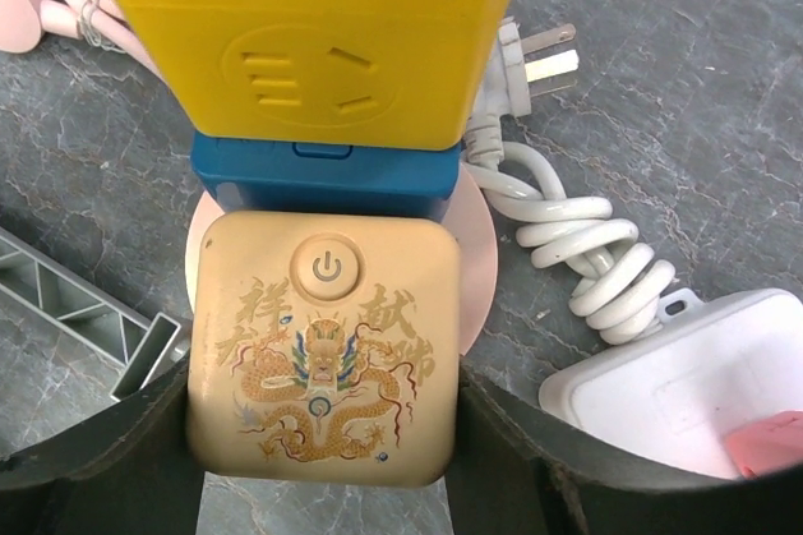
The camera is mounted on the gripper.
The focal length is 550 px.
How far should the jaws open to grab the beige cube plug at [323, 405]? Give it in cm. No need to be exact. Roughly 6 centimeters.
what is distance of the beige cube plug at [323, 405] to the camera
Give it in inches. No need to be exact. Roughly 4 inches.
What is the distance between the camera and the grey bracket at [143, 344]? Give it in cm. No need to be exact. Roughly 18 centimeters.
